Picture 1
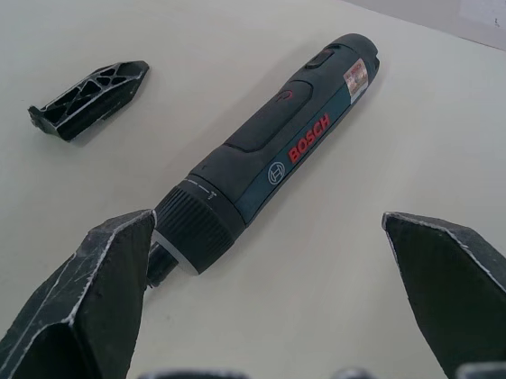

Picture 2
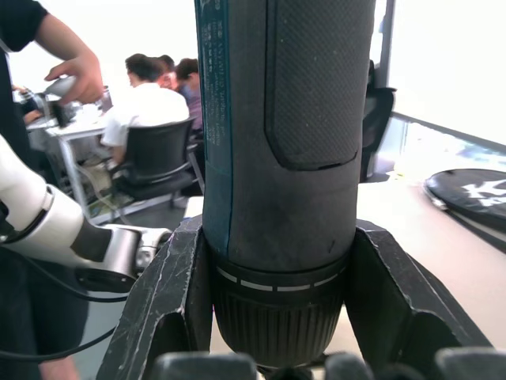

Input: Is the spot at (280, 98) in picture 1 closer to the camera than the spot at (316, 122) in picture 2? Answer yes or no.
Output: No.
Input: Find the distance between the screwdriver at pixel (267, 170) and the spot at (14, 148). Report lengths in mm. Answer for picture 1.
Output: 140 mm.
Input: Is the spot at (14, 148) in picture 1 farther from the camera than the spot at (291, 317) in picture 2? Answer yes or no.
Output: Yes.
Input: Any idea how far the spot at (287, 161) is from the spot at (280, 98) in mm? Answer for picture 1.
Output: 37 mm.
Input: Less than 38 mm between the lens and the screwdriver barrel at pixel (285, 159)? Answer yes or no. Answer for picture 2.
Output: No.
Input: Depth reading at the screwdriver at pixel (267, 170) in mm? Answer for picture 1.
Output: 166 mm.
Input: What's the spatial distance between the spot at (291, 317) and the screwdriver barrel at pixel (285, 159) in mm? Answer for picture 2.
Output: 39 mm.
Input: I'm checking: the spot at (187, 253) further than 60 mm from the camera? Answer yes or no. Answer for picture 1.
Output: Yes.
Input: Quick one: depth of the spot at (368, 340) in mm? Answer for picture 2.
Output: 72 mm.
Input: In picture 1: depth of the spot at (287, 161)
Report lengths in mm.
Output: 173 mm.
